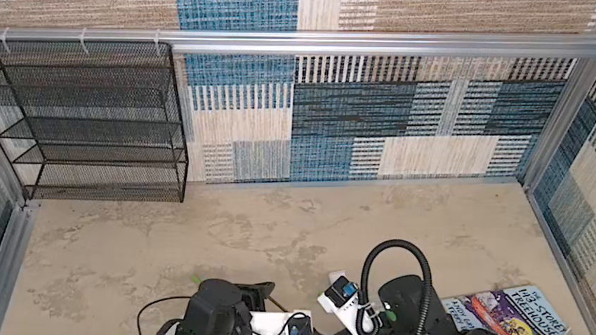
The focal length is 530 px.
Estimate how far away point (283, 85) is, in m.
1.082
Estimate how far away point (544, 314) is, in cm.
98.8
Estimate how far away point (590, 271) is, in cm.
106.8
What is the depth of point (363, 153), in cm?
122.4
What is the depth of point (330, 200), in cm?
122.3
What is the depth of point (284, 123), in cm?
115.3
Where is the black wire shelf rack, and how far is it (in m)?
(74, 121), 1.130 m
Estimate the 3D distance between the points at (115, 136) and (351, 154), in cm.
53.1
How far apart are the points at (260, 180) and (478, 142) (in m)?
0.502
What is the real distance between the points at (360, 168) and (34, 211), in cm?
76.3
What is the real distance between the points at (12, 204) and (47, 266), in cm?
26.1
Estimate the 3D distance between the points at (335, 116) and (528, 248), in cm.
49.7
